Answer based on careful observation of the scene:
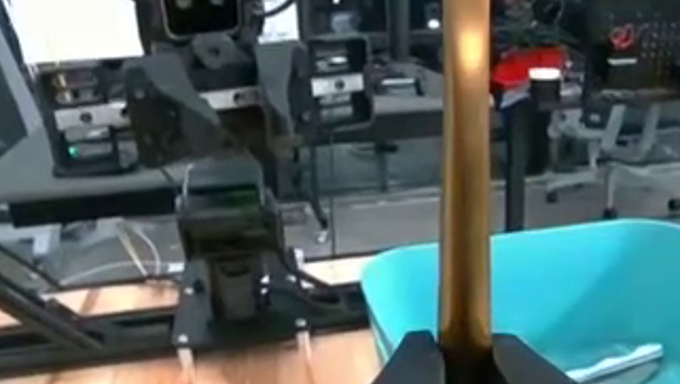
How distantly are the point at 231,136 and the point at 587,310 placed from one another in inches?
13.41

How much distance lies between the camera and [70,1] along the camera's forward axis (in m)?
3.023

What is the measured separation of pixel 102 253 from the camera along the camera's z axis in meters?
2.242

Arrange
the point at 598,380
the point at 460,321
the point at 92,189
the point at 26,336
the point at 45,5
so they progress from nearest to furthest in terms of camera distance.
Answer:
1. the point at 460,321
2. the point at 598,380
3. the point at 26,336
4. the point at 92,189
5. the point at 45,5

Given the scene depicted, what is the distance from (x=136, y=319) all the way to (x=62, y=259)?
166.0 cm

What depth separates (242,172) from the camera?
0.621 metres

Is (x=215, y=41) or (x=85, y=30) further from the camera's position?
(x=85, y=30)

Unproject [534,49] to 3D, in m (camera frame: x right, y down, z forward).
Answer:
(0.731, -0.527, 2.538)

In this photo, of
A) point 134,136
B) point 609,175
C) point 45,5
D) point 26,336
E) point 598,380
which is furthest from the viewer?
point 609,175

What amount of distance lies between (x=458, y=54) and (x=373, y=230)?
3.127 metres

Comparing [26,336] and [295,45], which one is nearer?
[295,45]

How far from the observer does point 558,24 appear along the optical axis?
8.767 ft

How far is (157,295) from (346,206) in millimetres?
2780

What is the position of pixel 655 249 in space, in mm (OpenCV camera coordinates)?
(263, 47, 546)

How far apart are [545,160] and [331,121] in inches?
129.32

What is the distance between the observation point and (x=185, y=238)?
62.2 cm

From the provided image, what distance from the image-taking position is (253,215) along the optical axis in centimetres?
60.8

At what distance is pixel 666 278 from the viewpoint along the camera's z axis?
541 millimetres

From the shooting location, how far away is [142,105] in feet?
1.226

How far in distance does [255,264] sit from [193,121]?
1.064 feet

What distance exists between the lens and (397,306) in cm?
53.0

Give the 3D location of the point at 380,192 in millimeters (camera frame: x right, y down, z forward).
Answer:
(223, 4, 3636)

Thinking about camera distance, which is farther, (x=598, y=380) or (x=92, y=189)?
(x=92, y=189)
